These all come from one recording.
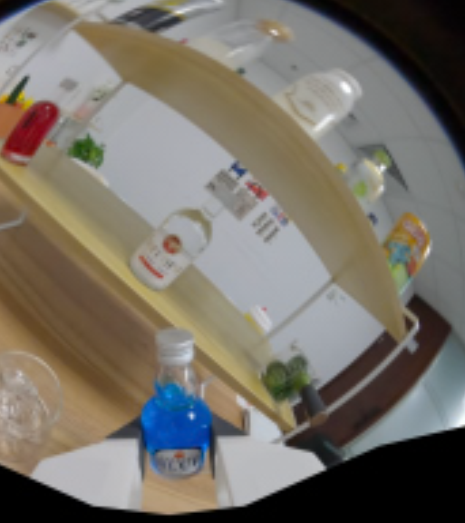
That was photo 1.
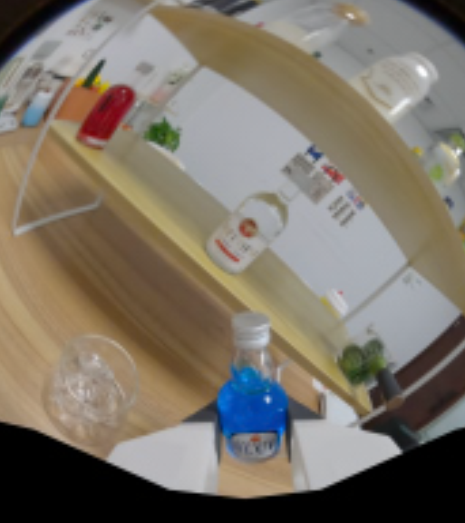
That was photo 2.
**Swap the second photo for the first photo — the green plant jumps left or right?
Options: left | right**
left

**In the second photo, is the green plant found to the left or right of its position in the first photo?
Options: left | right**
right

